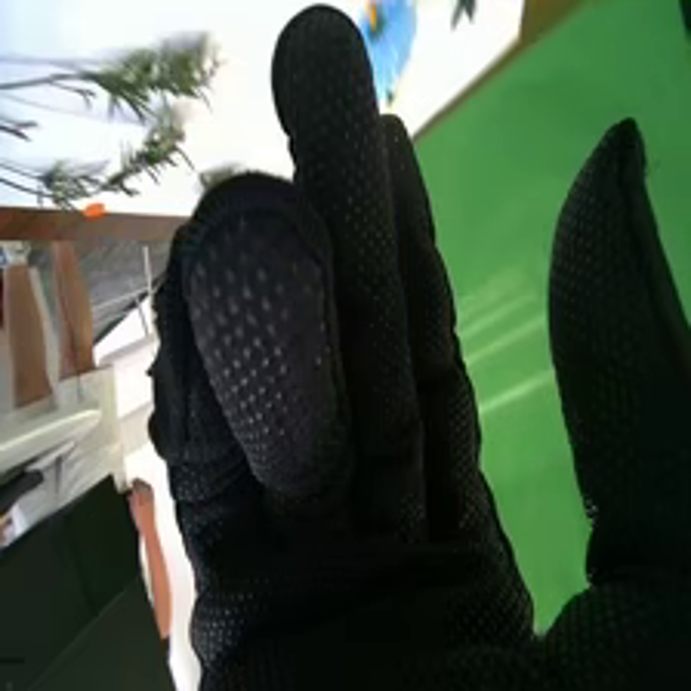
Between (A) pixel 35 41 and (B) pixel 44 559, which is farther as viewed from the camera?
(B) pixel 44 559

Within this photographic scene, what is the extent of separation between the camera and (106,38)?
0.498ft

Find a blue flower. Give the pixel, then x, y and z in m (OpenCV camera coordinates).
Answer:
[390, 44], at (0.026, -0.107, 0.222)

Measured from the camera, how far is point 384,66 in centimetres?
22.3

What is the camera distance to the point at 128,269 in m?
2.428

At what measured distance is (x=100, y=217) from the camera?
0.791 ft

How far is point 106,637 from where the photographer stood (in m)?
0.756

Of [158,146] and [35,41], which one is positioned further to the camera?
[158,146]

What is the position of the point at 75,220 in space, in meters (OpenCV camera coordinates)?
(-0.182, -0.046, 0.230)

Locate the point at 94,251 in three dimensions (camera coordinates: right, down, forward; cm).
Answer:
(-151.0, -30.7, 204.6)

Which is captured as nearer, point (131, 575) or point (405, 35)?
point (405, 35)

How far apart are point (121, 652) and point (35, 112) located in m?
0.843

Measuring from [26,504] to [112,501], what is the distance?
16.1 cm

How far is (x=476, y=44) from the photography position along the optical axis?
0.344 meters

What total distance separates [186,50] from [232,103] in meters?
0.045

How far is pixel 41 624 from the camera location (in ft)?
2.234

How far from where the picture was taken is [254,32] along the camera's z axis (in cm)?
19.1

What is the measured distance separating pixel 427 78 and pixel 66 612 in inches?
34.80
